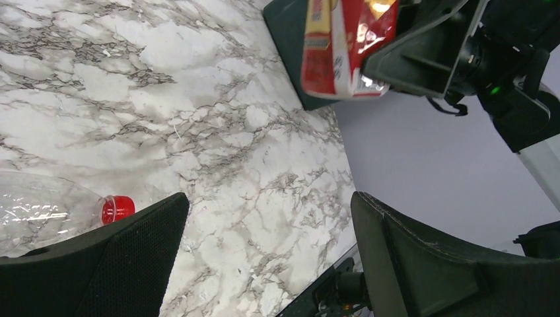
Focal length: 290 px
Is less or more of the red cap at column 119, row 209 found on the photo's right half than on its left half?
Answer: less
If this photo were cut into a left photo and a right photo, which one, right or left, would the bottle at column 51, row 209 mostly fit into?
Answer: left
